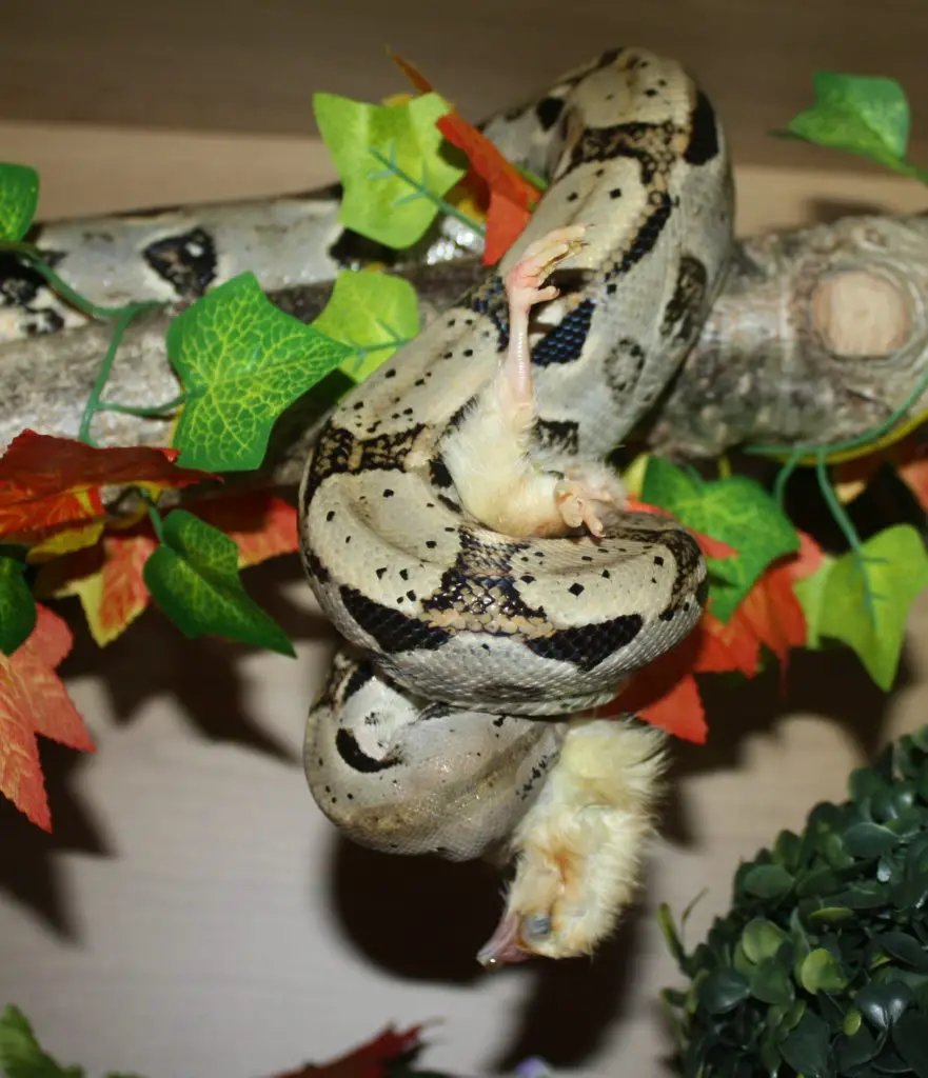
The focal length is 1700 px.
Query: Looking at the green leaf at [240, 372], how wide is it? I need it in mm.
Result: Approx. 46 mm
